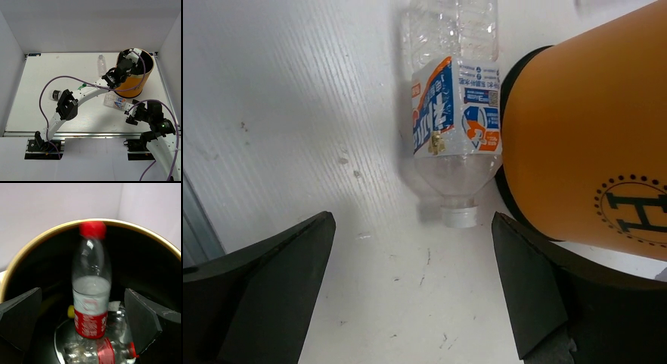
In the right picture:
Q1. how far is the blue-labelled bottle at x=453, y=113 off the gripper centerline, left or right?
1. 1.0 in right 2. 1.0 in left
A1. 1.

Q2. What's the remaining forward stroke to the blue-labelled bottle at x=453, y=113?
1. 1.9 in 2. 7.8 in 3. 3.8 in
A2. 3.

